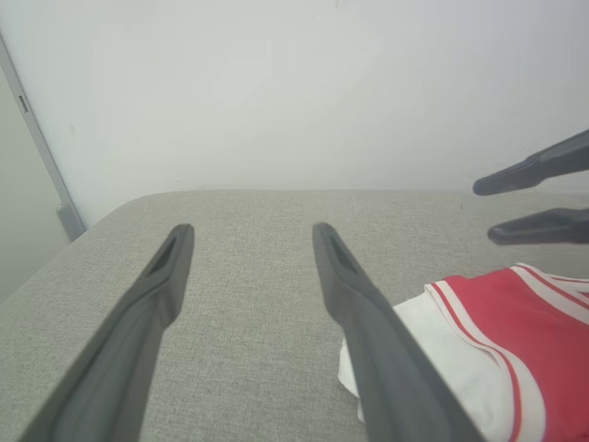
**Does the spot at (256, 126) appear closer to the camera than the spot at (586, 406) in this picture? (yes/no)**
No.

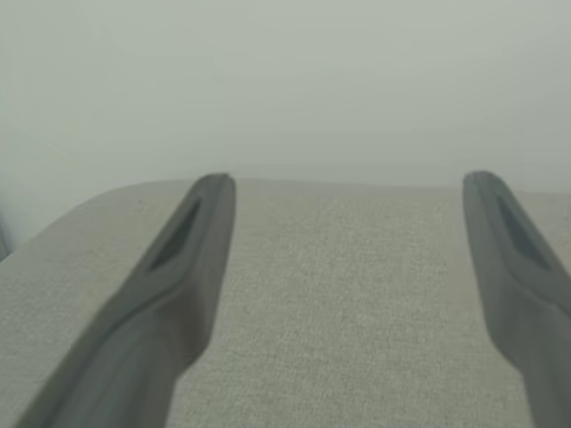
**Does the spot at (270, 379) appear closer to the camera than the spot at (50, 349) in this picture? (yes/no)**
Yes.

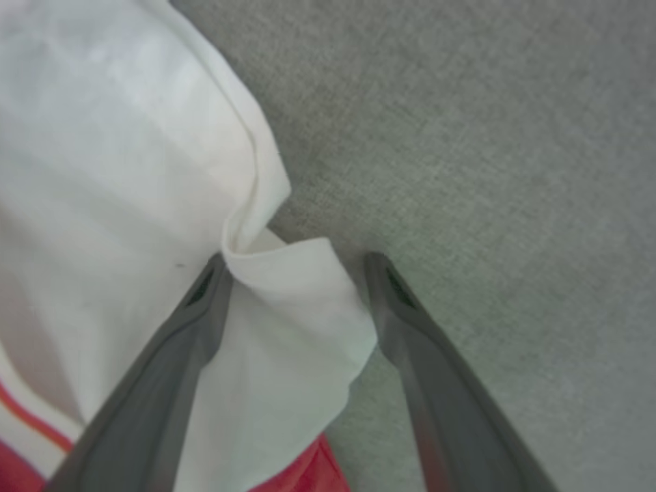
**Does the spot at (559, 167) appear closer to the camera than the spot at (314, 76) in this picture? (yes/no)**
No.

